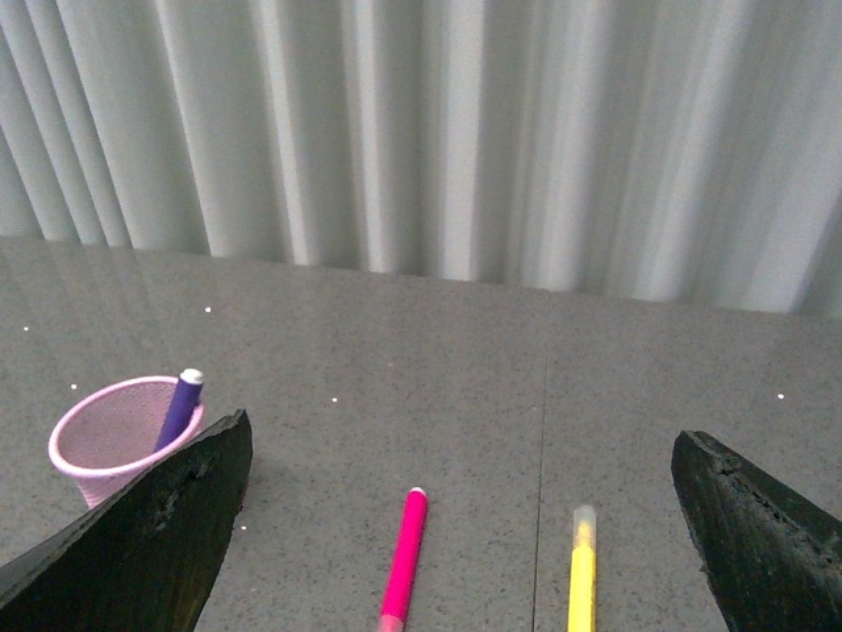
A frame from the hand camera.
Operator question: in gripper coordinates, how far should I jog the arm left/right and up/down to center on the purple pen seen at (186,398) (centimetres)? 15.3cm to the left, then 13.1cm down
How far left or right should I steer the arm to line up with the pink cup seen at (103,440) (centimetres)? 22.0cm to the left
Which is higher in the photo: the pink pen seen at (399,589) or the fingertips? the fingertips
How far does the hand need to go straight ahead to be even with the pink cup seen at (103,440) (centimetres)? 18.3cm
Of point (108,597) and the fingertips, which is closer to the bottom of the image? point (108,597)
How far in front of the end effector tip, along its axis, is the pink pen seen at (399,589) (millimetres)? 117mm
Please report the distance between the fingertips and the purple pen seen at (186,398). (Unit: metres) 0.269m
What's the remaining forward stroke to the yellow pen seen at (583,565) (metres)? 0.130m
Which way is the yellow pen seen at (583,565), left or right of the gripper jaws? right
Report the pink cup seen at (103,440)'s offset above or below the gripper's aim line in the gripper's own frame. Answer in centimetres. 17.1cm down
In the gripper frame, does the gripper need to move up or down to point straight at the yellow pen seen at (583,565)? down
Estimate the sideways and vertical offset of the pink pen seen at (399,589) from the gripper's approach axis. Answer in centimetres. 2.2cm to the left, then 22.8cm down
